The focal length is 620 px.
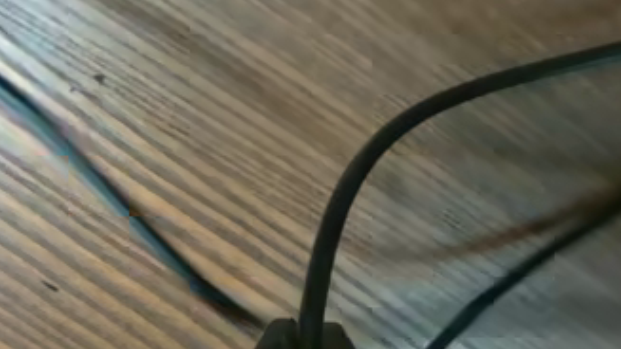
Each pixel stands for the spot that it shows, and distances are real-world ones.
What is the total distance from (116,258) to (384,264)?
0.068m

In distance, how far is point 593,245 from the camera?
150 millimetres

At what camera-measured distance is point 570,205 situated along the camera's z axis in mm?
145

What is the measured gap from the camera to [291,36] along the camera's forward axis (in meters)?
0.128

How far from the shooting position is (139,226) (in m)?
0.155

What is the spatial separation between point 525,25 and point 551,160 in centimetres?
3.3

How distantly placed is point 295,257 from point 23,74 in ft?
0.251

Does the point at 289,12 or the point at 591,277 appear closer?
the point at 289,12

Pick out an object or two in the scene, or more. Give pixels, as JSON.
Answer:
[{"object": "cables", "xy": [331, 228]}]

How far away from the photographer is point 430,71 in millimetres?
130

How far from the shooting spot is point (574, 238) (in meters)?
0.149

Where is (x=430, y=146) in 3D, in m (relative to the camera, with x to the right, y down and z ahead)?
(0.027, -0.006, 0.139)

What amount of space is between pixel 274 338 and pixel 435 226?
0.073 metres

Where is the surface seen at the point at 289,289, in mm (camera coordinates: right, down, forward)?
(-5, 30, 162)

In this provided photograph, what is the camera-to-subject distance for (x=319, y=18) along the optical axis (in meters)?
0.126

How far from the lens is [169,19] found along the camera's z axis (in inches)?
5.01

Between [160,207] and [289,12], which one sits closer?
[289,12]
